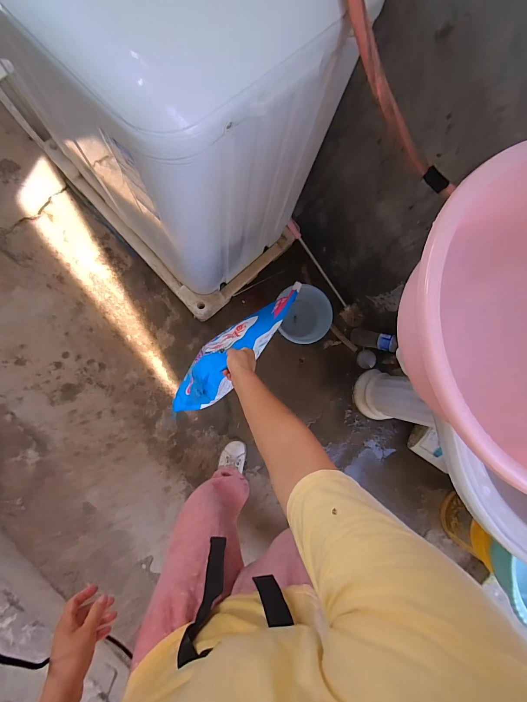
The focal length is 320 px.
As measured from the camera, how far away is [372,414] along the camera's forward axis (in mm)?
1177

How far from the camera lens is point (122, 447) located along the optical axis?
1.136 metres

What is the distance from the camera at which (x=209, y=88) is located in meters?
0.400

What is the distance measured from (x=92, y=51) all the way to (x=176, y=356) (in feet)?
2.953

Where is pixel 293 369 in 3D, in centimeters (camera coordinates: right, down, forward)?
(11.4, 7.1, 124.0)

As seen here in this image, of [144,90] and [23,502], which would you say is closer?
[144,90]

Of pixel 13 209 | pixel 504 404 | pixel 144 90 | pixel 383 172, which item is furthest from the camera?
pixel 13 209

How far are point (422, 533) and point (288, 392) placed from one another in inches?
28.89

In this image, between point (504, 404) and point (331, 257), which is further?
point (331, 257)

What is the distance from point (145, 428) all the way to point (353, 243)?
3.094 ft

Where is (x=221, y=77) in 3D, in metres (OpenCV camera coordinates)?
(-0.053, -0.341, 0.402)

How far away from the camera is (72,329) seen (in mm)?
1154

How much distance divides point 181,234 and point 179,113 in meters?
0.290

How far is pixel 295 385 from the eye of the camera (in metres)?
1.236

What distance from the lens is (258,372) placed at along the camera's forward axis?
120.0 centimetres

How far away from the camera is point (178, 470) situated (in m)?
1.154

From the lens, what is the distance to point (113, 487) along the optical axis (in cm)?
111.9

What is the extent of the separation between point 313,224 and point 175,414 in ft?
2.681

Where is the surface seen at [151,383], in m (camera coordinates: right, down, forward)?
(-0.405, 0.117, 1.168)

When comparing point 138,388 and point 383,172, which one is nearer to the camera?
point 383,172

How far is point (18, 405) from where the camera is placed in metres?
1.095

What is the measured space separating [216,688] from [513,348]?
0.687 m

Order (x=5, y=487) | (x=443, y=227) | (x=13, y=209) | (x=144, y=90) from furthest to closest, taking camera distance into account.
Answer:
1. (x=13, y=209)
2. (x=5, y=487)
3. (x=144, y=90)
4. (x=443, y=227)
